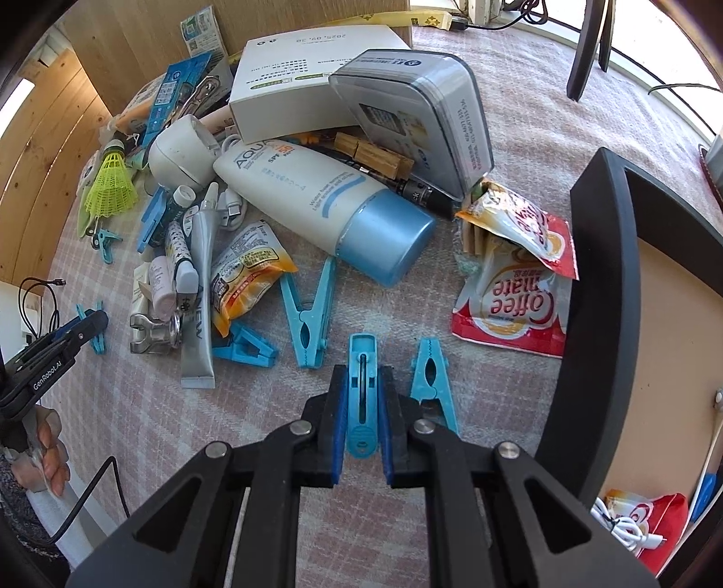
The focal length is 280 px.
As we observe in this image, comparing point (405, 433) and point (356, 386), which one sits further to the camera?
point (356, 386)

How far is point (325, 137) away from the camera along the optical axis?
15.2cm

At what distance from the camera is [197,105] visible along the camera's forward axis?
0.564 ft

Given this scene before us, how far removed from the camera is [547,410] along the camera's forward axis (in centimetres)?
10.8

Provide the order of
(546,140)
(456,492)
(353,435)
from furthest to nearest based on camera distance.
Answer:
1. (546,140)
2. (353,435)
3. (456,492)

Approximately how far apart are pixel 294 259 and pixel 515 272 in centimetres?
11.3

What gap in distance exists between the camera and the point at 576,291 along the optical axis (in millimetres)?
109

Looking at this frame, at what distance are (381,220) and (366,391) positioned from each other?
7.1 cm

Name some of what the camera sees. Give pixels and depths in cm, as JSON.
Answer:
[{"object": "sunscreen bottle", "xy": [326, 204], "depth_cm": 11.6}, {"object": "black-rimmed tray", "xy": [601, 294], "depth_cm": 8.5}]

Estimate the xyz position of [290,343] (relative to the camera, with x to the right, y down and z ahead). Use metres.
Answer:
(-0.037, 0.021, 0.138)

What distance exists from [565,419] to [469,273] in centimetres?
8.1

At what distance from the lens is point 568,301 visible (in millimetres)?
112

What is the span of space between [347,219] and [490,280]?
0.069 metres

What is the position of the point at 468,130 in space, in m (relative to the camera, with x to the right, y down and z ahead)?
(0.040, -0.065, 0.086)

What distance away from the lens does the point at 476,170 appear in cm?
10.6

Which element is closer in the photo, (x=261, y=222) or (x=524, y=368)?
(x=524, y=368)

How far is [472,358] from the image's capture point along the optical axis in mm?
121

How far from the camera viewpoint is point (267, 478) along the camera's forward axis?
0.187ft
